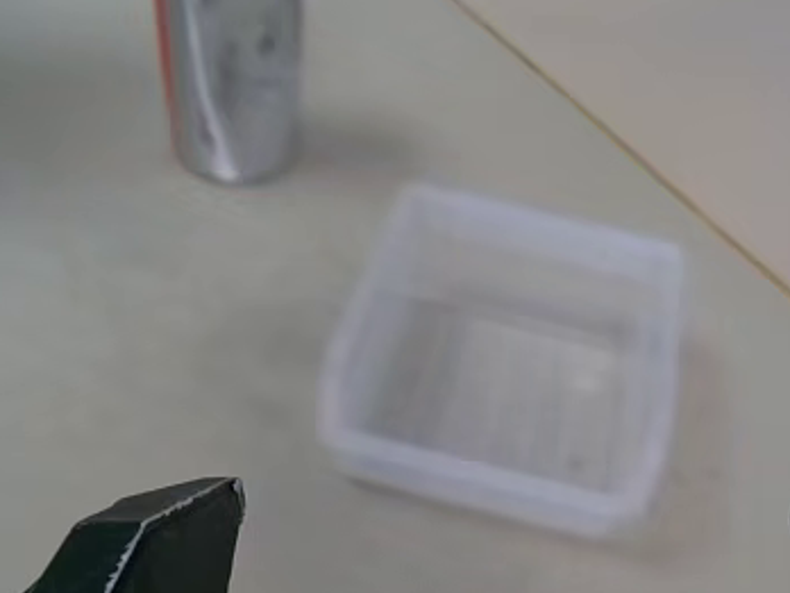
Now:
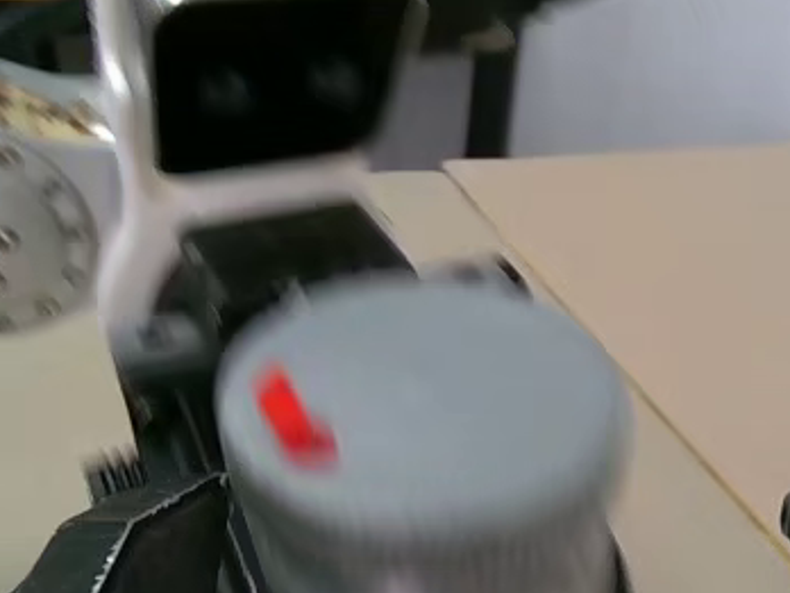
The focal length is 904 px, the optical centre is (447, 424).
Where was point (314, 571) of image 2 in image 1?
moved
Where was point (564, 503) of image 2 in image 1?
moved
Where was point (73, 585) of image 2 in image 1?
on the gripper
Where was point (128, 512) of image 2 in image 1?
on the gripper
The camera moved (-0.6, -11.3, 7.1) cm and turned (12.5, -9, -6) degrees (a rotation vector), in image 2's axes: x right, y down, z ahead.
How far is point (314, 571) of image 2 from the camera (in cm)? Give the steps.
Match in image 1: it moved, so can't triangulate
Depth by eye ≈ 9.7 cm
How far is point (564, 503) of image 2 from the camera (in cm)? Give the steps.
Match in image 1: it moved, so can't triangulate
Depth by eye ≈ 9.5 cm
